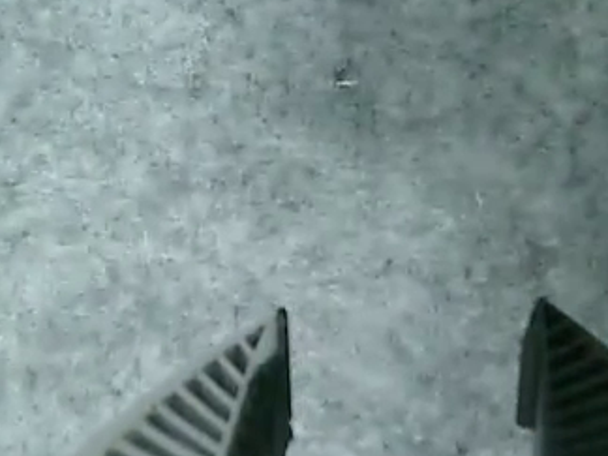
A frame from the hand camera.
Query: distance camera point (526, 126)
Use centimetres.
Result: 14.0 cm
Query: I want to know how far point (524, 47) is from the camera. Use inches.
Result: 5.3 in
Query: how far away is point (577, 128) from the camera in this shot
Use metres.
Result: 0.139 m
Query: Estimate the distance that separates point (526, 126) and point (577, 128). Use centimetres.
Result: 0.8 cm
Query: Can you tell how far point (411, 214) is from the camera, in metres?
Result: 0.146 m
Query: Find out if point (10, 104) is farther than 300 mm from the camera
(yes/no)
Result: no
